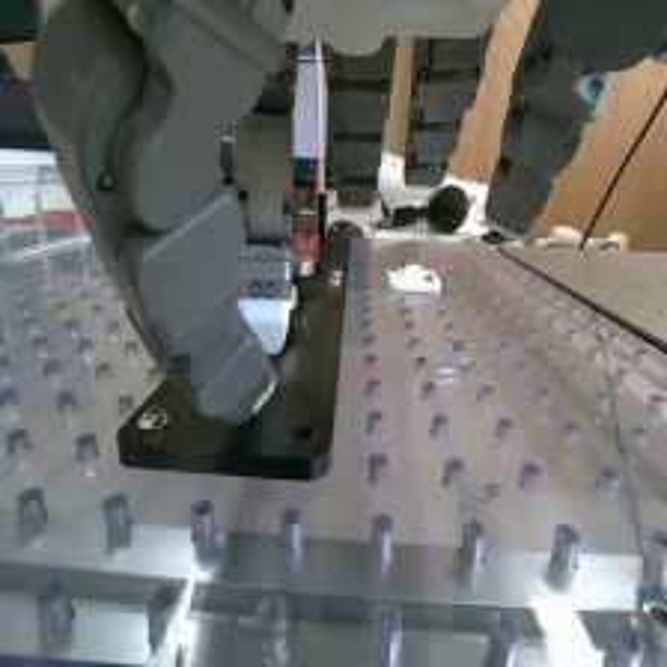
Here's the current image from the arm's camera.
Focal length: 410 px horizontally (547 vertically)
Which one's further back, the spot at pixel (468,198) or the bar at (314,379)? the spot at pixel (468,198)
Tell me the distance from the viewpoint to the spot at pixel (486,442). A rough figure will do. ~147 millimetres
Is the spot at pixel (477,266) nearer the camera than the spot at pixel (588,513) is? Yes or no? no
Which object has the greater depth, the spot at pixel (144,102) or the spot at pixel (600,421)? the spot at pixel (600,421)
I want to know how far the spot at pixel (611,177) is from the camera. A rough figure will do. ~2722 millimetres
